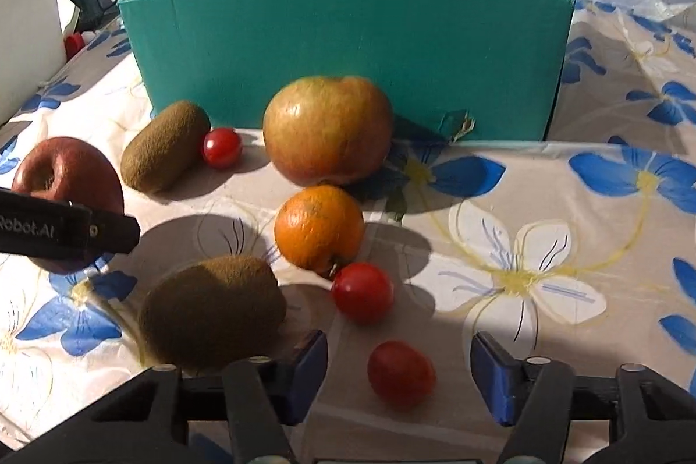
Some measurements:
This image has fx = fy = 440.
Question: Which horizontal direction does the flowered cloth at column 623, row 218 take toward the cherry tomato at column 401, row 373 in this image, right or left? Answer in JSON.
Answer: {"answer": "left"}

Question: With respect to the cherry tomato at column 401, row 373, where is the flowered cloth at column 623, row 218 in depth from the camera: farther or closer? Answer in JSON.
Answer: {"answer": "farther"}

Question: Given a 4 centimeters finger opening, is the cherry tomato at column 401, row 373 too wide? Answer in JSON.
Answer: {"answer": false}

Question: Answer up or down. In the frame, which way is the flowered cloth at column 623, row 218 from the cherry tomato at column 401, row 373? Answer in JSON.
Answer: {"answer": "up"}

